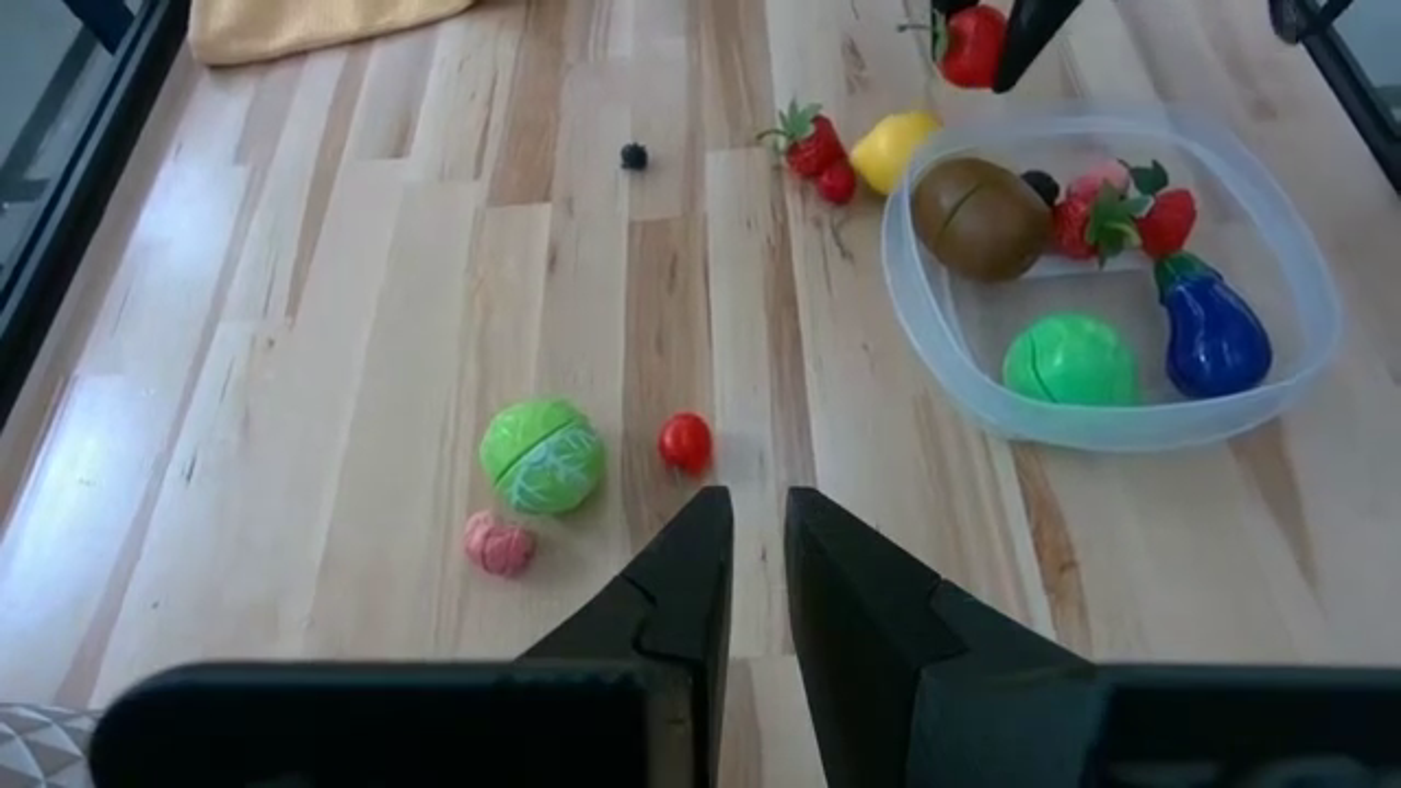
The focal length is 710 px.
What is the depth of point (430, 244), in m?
0.388
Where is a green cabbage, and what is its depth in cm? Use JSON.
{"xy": [539, 456], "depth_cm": 29.1}
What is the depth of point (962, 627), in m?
0.065
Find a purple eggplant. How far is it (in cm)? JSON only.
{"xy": [1216, 331], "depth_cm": 30.1}
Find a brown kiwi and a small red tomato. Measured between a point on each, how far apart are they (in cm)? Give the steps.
Brown kiwi: pixel (979, 215), depth ≈ 33.2 cm
Small red tomato: pixel (684, 441), depth ≈ 31.2 cm
Offset in the image plane ≈ 17.3 cm
Depth offset = 33.2 − 31.2 = 2.0 cm
Total distance = √(offset in the image plane² + depth offset²) = √(17.3² + 2.0²) = 17.4 cm
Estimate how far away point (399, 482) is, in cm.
32.7
